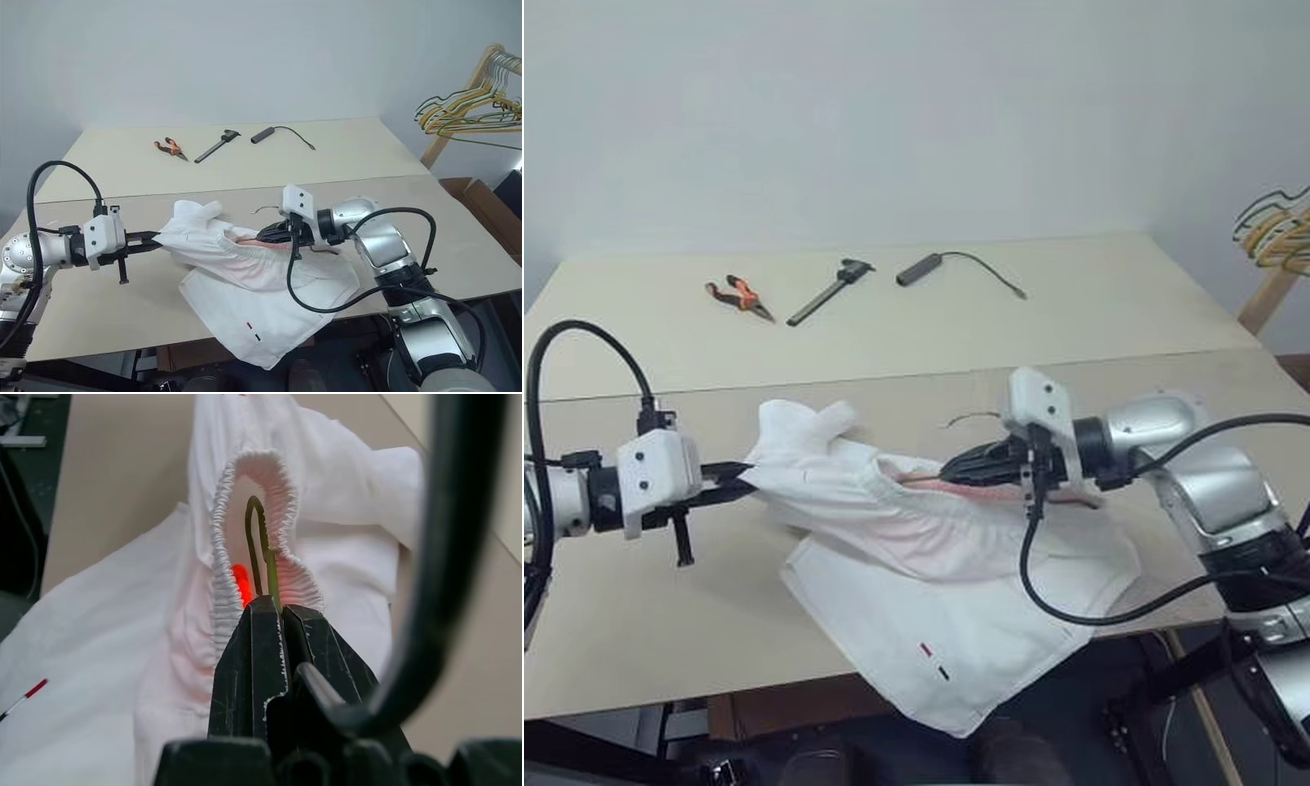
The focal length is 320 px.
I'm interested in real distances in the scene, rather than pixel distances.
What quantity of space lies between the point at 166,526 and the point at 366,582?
6.64 inches

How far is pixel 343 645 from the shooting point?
0.071 m

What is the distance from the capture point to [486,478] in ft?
0.323

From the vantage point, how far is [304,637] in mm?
71

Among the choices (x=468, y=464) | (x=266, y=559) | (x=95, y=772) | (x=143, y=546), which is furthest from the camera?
(x=143, y=546)

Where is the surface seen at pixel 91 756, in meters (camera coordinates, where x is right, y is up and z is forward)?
(-0.091, -0.092, 0.176)

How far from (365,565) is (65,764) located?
22.8 centimetres

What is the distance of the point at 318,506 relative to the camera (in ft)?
0.713

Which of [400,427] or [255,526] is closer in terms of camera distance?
[255,526]

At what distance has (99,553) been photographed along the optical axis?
0.833 feet

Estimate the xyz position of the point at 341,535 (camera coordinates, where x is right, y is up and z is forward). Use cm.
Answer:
(6.0, 3.8, 22.6)

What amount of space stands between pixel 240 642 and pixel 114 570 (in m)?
0.213

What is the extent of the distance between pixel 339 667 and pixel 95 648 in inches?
7.69

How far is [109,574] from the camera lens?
0.250 metres

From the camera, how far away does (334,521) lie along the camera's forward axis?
22.6 centimetres

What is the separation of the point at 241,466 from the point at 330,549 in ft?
0.409

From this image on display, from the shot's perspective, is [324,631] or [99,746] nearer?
[324,631]

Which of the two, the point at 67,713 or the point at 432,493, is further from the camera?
the point at 67,713

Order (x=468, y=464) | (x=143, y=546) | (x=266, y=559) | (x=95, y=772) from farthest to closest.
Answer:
(x=143, y=546)
(x=95, y=772)
(x=266, y=559)
(x=468, y=464)

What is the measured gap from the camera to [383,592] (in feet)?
0.802

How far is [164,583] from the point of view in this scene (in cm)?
25.0

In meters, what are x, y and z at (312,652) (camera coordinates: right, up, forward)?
(0.012, -0.013, 0.068)
